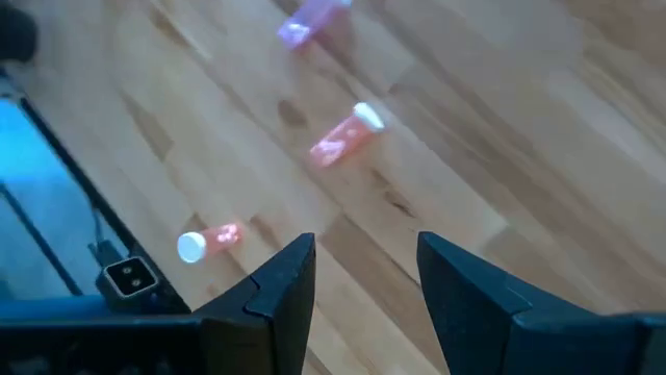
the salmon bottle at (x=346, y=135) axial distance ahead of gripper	0.205 m
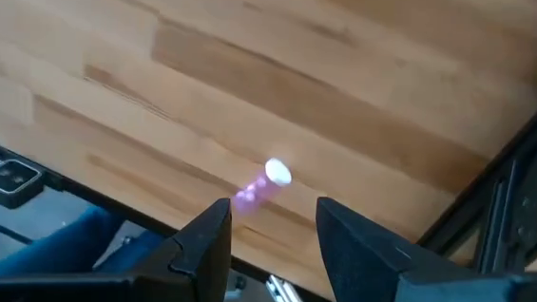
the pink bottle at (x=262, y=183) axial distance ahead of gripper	0.192 m
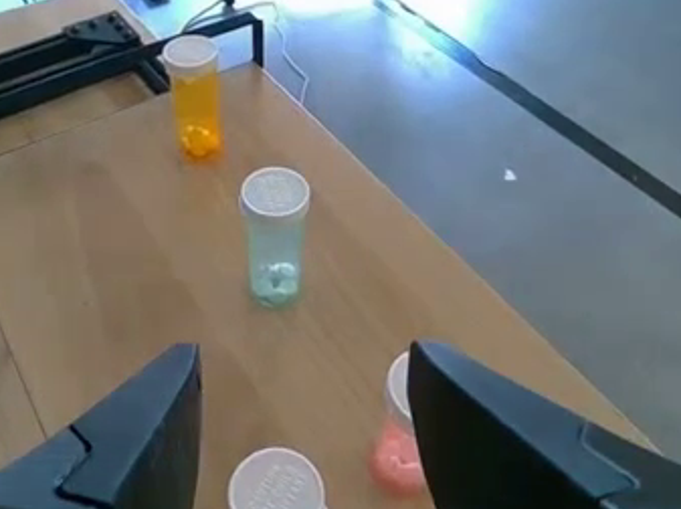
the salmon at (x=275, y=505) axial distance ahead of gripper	0.044 m
